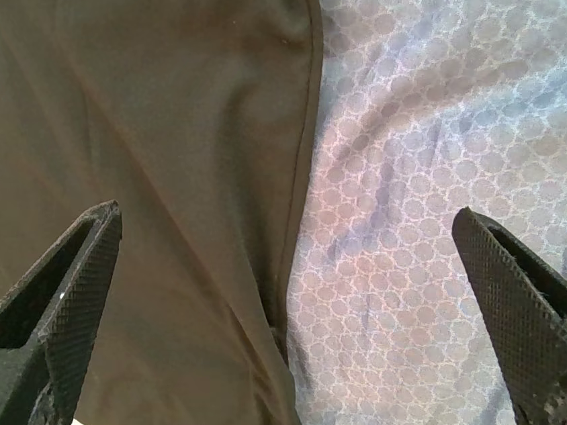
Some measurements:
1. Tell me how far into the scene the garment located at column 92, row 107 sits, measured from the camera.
17.9 centimetres
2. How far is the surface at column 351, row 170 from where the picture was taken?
16.0 centimetres
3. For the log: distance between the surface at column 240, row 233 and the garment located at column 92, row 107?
8.4 centimetres
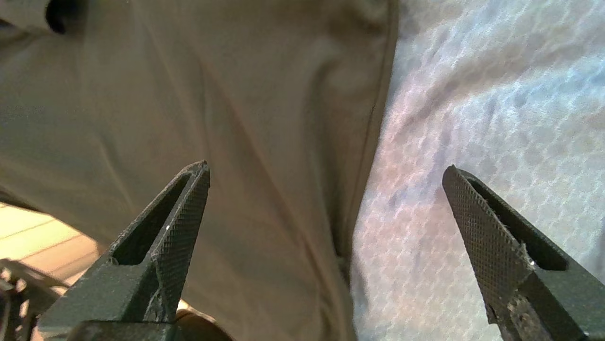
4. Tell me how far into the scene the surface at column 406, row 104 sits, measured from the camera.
13.2 centimetres
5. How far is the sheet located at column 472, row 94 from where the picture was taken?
12.0 centimetres
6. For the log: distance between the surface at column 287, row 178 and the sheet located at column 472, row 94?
9.0 centimetres
